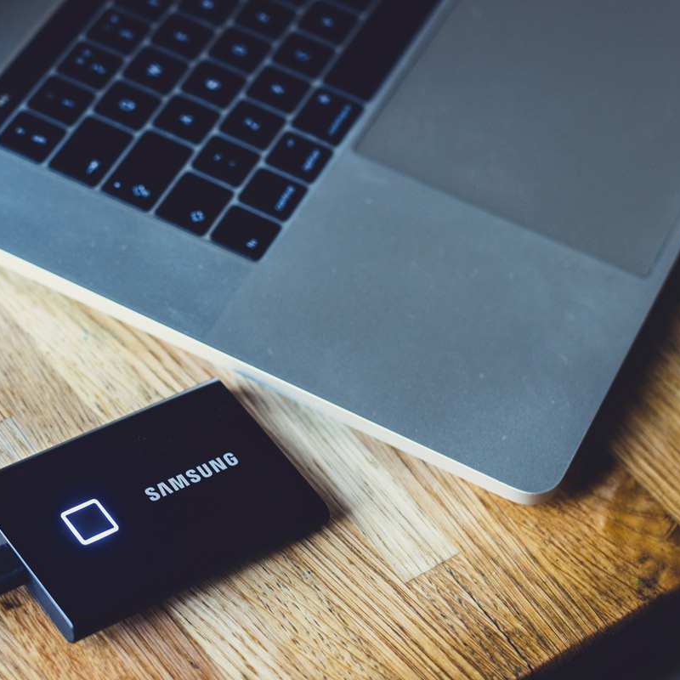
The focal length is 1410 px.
true distance the black external ssd near (144, 506) to the laptop key near (146, 170): 11 cm
measured depth of the black external ssd near (144, 506): 38 cm
the laptop key near (146, 170) z-depth: 44 cm
